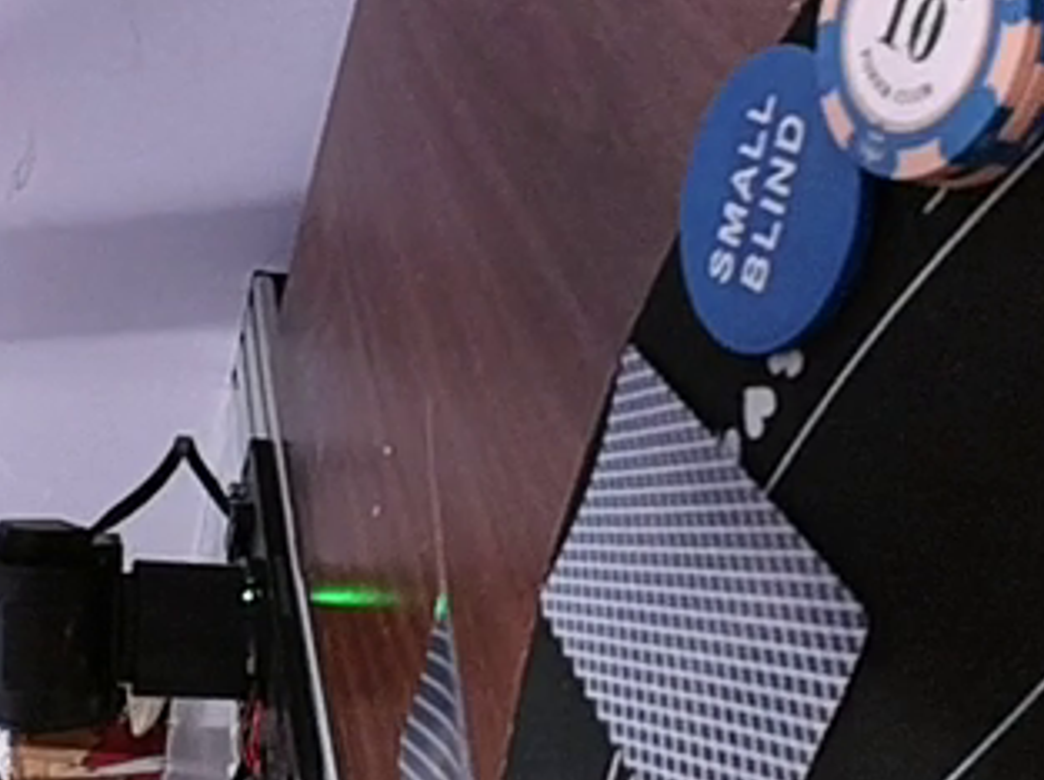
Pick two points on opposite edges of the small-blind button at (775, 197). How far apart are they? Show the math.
Real span ~ 4.7 cm
Edges: (764, 353), (786, 47)
Apparent span = sqrt((786 - 764)**2 + (353 - 47)**2) = 307 px
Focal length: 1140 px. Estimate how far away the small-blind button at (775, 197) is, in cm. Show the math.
Depth = focal length * real span / apparent span = 1140 * 4.7 / 307 = 17.5 cm
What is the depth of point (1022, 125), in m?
0.119
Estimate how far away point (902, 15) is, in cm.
13.3
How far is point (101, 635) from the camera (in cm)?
44.9
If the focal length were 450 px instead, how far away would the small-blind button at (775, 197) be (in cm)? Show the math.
Depth = focal length * real span / apparent span = 450 * 4.7 / 307 = 6.9 cm
